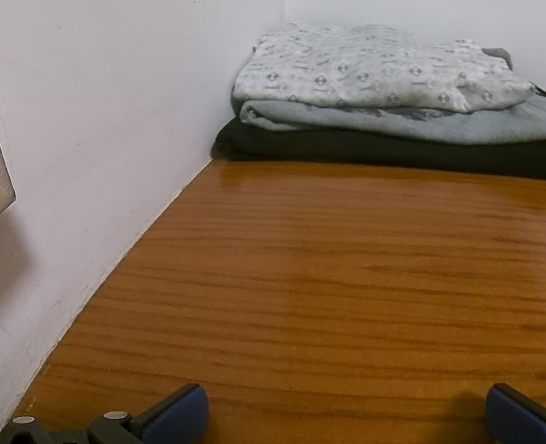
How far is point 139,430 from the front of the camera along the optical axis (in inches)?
3.85

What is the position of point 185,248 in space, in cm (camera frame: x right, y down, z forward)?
(-5.5, 1.5, 26.2)

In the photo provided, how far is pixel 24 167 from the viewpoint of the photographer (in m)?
0.18

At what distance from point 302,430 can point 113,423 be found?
7.9 centimetres

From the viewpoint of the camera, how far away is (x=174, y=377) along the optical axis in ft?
0.57

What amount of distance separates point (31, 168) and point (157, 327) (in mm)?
103

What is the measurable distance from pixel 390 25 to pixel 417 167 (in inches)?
14.56

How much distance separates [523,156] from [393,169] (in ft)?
0.38

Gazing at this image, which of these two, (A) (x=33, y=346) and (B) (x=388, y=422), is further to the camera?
(A) (x=33, y=346)

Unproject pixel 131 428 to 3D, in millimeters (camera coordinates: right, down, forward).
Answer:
(-39, 51, 98)

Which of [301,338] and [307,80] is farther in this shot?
[307,80]

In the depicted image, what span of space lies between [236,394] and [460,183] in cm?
24.0

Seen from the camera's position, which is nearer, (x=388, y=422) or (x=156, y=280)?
(x=388, y=422)

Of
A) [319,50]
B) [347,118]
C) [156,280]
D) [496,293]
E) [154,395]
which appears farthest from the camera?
[319,50]

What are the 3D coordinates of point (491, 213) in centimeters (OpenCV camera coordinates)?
(14.8, -0.9, 26.6)

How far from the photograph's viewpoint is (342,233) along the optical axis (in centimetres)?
26.1

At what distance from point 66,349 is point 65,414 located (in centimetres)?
4.4

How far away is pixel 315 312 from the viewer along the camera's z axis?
20.1cm

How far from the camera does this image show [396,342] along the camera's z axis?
17.7 centimetres

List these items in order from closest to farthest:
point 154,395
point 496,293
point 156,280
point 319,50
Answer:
point 154,395 → point 496,293 → point 156,280 → point 319,50

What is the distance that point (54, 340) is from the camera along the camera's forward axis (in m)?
0.20

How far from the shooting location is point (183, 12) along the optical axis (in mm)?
329

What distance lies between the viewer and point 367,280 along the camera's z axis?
8.61 inches
